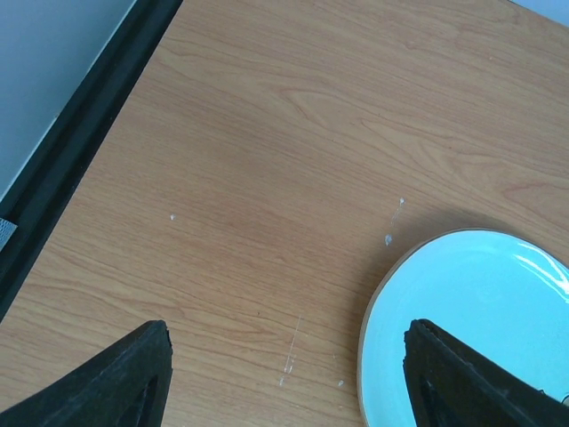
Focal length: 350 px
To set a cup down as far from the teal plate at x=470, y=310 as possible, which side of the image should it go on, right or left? Left.
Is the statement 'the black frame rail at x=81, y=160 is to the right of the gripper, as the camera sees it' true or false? False.
